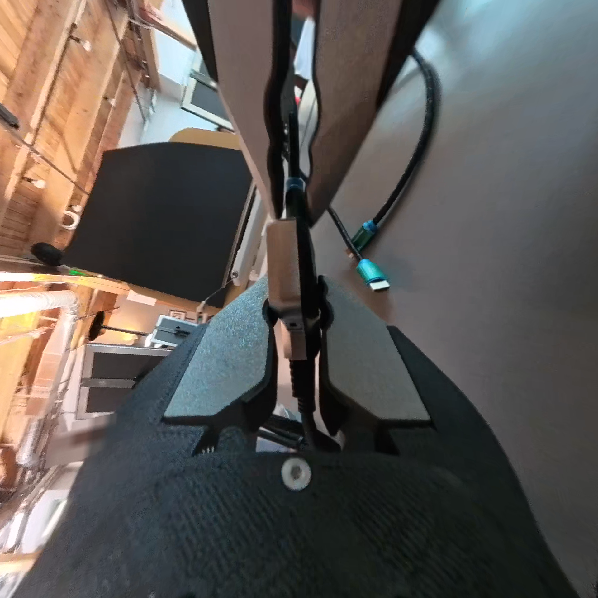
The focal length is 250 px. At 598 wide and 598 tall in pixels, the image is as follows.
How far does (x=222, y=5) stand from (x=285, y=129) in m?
0.057

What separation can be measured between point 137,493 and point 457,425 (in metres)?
0.072

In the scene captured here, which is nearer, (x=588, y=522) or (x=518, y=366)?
(x=588, y=522)

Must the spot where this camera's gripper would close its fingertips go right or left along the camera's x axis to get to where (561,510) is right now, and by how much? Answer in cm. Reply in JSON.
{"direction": "right", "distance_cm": 10.1}

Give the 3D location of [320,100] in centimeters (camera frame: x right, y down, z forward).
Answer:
(0.8, -7.6, 9.6)

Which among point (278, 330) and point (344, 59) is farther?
point (278, 330)

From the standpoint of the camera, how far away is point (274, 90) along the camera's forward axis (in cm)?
10.1

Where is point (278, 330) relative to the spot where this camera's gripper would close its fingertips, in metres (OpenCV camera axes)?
(-0.033, 0.068, 0.266)

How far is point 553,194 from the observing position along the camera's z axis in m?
0.127

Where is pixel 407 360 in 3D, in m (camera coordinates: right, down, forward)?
(0.034, 0.019, 0.079)

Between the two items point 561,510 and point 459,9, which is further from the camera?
point 459,9

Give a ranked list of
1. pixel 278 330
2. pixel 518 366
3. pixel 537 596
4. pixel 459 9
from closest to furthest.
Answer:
1. pixel 537 596
2. pixel 518 366
3. pixel 459 9
4. pixel 278 330

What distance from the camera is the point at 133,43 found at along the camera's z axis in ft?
16.214

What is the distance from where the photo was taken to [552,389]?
0.108 meters

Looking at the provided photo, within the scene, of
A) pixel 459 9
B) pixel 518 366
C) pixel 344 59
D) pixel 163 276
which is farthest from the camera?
pixel 163 276

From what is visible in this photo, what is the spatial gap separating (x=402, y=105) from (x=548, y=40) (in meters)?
0.142

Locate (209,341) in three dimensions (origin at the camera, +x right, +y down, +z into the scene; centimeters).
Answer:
(-3.1, 1.5, 8.6)

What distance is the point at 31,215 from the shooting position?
12.932 ft

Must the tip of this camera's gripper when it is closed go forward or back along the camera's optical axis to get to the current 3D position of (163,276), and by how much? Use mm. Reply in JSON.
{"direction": "forward", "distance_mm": 299}

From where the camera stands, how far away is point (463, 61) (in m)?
0.209

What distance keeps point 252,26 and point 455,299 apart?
16.5cm

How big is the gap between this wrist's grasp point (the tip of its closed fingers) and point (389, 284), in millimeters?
101

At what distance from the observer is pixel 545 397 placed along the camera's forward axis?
0.359 feet

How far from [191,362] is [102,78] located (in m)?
6.472

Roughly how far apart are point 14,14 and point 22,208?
2.245m

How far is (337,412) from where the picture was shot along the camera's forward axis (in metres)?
0.071

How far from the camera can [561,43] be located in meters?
0.143
